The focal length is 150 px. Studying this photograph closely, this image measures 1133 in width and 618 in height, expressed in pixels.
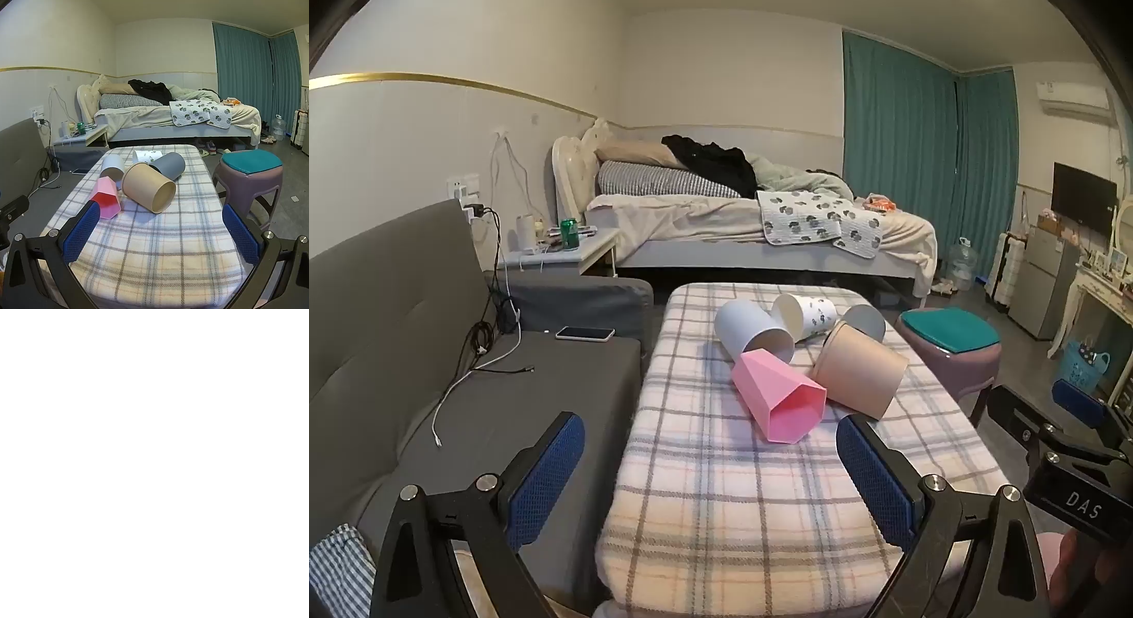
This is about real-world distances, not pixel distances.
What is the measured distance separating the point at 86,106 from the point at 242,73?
3.169m

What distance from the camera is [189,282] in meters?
0.144

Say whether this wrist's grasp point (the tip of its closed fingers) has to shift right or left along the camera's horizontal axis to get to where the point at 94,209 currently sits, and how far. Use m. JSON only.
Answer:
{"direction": "left", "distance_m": 0.052}

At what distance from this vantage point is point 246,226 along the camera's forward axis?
0.066m

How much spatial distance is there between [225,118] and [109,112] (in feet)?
4.233

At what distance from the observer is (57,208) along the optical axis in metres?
0.574

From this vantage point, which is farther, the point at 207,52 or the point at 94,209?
the point at 207,52

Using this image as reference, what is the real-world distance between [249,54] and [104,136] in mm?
3509

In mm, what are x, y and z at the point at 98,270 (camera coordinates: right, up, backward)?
(-93, -183, -167)

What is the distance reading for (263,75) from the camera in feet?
7.825

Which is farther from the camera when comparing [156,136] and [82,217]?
[156,136]

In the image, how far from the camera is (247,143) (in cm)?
169.6

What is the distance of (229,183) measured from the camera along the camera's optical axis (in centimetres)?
51.5

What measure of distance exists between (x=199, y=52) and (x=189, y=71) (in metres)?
0.521

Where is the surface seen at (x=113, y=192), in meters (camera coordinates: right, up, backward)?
(-0.082, -0.076, -0.282)

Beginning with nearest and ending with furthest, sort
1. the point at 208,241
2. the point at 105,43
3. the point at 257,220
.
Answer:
the point at 208,241
the point at 257,220
the point at 105,43

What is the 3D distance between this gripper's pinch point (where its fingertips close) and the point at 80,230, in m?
0.076

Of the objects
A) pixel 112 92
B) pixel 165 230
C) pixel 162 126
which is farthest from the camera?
pixel 112 92

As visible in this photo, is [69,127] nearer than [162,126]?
Yes

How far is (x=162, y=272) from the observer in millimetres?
166

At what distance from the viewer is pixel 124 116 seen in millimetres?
1563

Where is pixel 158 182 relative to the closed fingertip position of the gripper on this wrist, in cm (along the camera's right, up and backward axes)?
(-0.1, -1.1, -14.4)

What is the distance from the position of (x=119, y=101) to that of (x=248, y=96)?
2.832m

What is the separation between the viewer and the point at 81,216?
8.0 cm

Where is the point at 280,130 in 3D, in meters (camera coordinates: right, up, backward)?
(2.312, 0.477, -1.942)

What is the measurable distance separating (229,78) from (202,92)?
5.113ft

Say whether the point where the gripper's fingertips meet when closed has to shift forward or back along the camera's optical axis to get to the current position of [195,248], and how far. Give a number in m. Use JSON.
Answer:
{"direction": "forward", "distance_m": 0.072}
